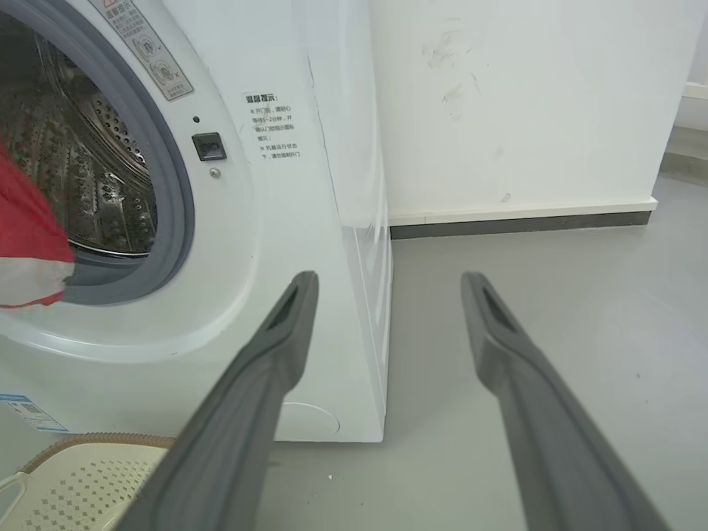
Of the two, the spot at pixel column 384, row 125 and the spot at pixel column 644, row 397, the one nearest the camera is the spot at pixel column 644, row 397.
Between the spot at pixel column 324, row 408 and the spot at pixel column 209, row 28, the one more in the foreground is the spot at pixel column 209, row 28.
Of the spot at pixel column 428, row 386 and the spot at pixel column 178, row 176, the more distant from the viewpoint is the spot at pixel column 428, row 386.
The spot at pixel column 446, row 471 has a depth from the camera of 52 centimeters.
